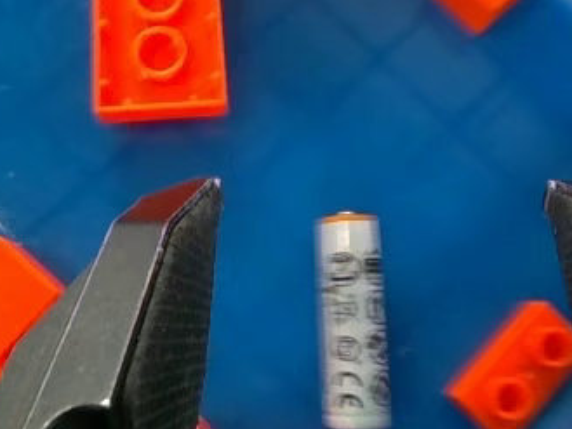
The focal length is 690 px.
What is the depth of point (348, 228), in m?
0.157
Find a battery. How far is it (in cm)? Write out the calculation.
Location: (350, 259)
Opposite edges: (321, 322), (385, 320)
Apparent size = sqrt((385 - 321)**2 + (322 - 320)**2) = 64 px
Real size ~ 1.4 cm
Distance = focal length * real size / apparent size = 690 * 1.4 / 64 = 15.1 cm
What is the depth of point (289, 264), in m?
0.164
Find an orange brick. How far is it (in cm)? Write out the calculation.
Location: (527, 360)
Opposite edges: (489, 342), (550, 398)
Apparent size = sqrt((550 - 489)**2 + (398 - 342)**2) = 83 px
Real size ~ 1.8 cm
Distance = focal length * real size / apparent size = 690 * 1.8 / 83 = 15.0 cm
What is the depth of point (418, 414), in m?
0.156
